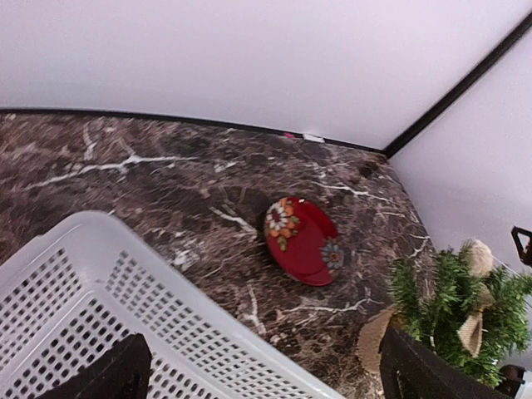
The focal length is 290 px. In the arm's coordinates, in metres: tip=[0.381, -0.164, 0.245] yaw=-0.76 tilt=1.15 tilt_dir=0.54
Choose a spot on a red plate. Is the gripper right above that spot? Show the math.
Red plate: at (302, 234)
Going straight down, the gripper lands at: (153, 368)
Error right in the picture ~ 0.204 m
Error up in the picture ~ 0.222 m
Picture right, in the arm's axes = (cos(yaw), sin(yaw)) = (cos(-0.76), sin(-0.76)) = (0.725, -0.689)
Picture up, in the arm's axes = (-sin(yaw), cos(yaw)) = (0.689, 0.725)
Move = error right * picture right + error up * picture up = 0.204 * (0.725, -0.689) + 0.222 * (0.689, 0.725) = (0.301, 0.020) m
New position = tip + move = (0.381, -0.164) + (0.301, 0.020) = (0.682, -0.144) m
Length of the move = sqrt(0.301**2 + 0.020**2) = 0.302 m
Lined up (within 0.02 m)? 0.302 >= 0.02, so no
